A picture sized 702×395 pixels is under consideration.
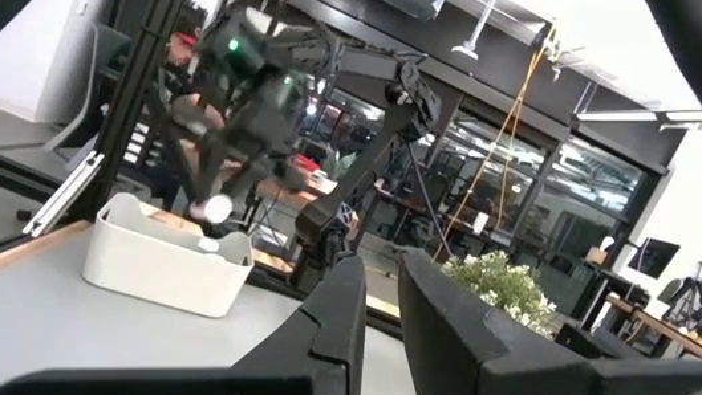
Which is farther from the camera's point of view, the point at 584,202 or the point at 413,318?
the point at 584,202

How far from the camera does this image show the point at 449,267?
2.104 feet

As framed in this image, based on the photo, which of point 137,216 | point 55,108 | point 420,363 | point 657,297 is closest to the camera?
point 420,363

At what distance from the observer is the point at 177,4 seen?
2.047ft

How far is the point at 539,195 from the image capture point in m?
4.568

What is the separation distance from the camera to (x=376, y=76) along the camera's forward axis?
25.75 inches

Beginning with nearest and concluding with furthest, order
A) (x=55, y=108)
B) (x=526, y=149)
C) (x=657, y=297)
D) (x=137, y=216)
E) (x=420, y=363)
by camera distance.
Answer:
(x=420, y=363) → (x=137, y=216) → (x=657, y=297) → (x=55, y=108) → (x=526, y=149)

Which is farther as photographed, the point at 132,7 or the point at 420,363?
the point at 132,7

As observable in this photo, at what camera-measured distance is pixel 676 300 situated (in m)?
3.135

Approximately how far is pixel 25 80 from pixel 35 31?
0.387 m

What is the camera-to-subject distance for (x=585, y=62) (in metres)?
4.189

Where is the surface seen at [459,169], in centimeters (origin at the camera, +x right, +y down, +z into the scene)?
(112.2, -29.4, 447.9)

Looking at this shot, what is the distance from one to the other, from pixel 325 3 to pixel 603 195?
3.491 m

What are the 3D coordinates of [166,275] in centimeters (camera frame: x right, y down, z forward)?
(-21.9, 9.2, 51.0)

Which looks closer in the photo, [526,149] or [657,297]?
[657,297]

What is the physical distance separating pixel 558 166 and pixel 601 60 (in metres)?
1.087

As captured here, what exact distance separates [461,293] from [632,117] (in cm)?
534.7

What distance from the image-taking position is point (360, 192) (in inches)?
28.40

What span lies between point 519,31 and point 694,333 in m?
2.890

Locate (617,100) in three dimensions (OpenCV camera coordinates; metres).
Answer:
(2.754, -1.006, 4.459)

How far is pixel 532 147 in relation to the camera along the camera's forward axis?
176.15 inches

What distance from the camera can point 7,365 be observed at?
344mm

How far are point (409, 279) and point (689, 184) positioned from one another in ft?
18.073
